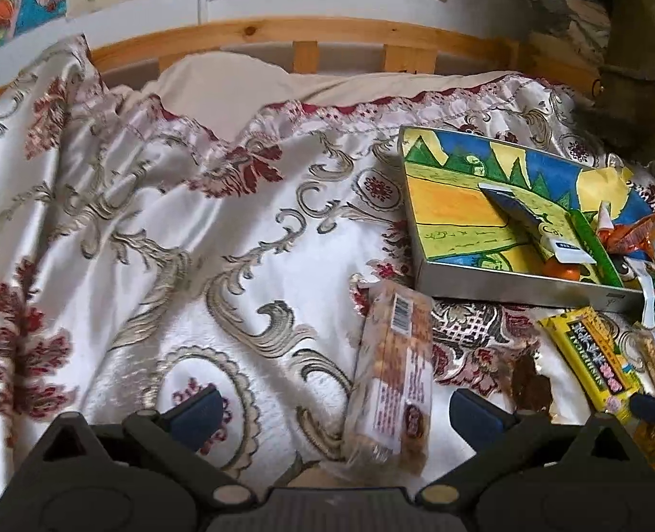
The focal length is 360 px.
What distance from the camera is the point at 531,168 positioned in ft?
1.331

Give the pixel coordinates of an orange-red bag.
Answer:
(646,237)

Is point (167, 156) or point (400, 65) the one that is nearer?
point (167, 156)

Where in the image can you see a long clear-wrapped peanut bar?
[394,380]

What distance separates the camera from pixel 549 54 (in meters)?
0.602

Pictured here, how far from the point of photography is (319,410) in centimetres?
18.4

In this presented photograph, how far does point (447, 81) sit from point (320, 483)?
707 mm

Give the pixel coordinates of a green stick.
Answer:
[593, 246]

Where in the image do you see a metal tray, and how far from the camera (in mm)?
(502, 284), 243 mm

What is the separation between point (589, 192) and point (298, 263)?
1.374ft

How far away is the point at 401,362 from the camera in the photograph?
0.186 meters

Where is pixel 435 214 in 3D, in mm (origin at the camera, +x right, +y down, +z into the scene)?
(103, -51, 331)

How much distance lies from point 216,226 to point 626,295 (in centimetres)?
34.9

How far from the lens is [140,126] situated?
0.409 meters

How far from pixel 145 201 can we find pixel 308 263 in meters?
0.152

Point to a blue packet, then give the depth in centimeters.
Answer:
(521, 208), 30.4 centimeters

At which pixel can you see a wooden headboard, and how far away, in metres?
(286, 35), 0.578 metres

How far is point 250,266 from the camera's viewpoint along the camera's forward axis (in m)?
0.276

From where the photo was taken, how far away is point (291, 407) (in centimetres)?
17.3

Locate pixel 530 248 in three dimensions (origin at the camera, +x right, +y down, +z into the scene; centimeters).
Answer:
(19.3, -2.1, 30.1)

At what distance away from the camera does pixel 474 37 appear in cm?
64.0

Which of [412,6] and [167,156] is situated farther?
[412,6]

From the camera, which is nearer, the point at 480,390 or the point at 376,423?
the point at 376,423
